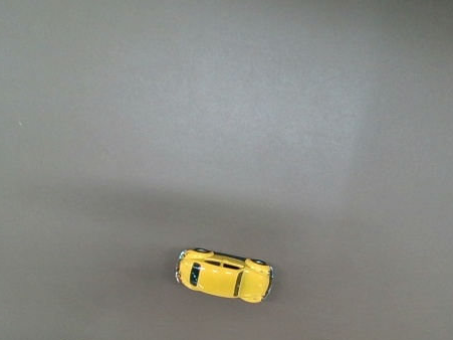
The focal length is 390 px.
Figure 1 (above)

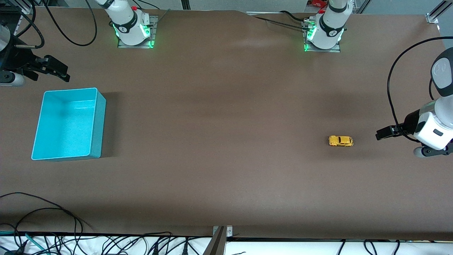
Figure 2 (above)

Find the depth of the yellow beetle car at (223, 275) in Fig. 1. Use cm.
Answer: 42.7 cm.
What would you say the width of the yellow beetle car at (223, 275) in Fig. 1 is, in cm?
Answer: 4.5 cm.
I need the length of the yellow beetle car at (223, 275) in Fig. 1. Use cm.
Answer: 10.8 cm.
